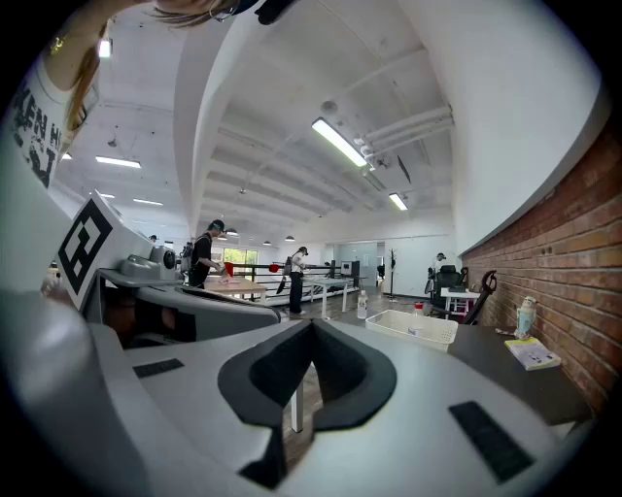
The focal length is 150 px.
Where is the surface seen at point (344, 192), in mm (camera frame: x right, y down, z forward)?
(1015, -1754, 4495)

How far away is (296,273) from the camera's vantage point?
335.1 centimetres

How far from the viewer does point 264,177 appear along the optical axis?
3836 millimetres

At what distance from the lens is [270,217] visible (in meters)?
6.42

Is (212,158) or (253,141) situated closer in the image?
(253,141)

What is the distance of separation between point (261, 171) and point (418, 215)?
5.32m

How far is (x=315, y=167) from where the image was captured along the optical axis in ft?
11.17

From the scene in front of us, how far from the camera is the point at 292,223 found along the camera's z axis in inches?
268.69

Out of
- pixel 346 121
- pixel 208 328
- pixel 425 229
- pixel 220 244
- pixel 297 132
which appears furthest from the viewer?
pixel 220 244

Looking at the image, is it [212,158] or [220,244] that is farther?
[220,244]

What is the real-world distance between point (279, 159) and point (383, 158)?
221.0 centimetres

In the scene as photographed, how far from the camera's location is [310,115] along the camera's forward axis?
6.285 feet

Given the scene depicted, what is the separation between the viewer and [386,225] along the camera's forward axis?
533.0 cm

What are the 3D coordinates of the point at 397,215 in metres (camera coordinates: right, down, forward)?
(3.199, -1.221, 5.065)

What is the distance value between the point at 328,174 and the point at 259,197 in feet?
9.95

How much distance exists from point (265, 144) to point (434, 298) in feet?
15.55

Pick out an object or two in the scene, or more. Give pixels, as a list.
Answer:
- small spray bottle [525, 317]
- clear bottle [362, 304]

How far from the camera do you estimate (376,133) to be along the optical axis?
1.53 metres
